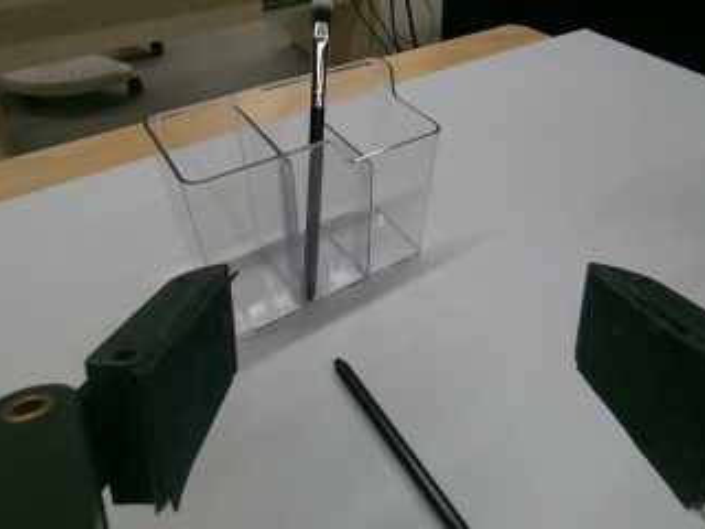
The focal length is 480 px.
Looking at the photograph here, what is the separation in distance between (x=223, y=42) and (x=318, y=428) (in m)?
2.206

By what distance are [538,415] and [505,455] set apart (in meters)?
0.027

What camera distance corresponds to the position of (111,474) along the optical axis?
68 millimetres

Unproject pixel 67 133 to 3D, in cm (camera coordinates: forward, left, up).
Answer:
(155.8, 92.9, 42.7)

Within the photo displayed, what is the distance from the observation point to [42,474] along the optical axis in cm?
5.1

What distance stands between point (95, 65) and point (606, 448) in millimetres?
1901

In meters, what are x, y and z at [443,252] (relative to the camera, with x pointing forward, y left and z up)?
(0.299, -0.057, 0.008)

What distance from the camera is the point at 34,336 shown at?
253 millimetres

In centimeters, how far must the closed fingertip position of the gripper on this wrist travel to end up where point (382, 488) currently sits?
12.1

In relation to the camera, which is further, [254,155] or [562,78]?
[562,78]

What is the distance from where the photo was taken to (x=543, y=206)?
13.00 inches

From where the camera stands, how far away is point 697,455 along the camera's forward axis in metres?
0.069

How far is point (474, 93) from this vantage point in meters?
0.449

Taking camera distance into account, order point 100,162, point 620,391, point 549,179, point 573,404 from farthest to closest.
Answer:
point 100,162, point 549,179, point 573,404, point 620,391

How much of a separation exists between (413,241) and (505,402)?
0.345 feet

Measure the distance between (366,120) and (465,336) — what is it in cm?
13.4

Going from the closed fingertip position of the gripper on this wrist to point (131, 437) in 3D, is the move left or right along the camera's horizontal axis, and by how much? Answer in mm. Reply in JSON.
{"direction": "left", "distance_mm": 42}

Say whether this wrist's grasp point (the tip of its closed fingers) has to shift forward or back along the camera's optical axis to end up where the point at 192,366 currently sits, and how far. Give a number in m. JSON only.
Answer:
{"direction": "back", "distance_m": 0.035}

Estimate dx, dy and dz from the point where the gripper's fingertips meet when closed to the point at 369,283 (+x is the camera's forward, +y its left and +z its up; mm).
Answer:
(166, 1, -4)

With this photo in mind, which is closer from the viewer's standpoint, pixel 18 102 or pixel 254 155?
pixel 254 155

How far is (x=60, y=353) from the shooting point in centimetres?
24.6

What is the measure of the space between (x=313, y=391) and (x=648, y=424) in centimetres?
17.0

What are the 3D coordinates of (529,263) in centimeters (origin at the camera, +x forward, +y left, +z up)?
(29.1, -10.9, 0.1)

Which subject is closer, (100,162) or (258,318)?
(258,318)

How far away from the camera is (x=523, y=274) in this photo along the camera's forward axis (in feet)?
0.934

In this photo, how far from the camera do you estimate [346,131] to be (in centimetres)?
27.5

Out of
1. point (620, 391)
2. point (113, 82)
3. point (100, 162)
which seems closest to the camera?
point (620, 391)
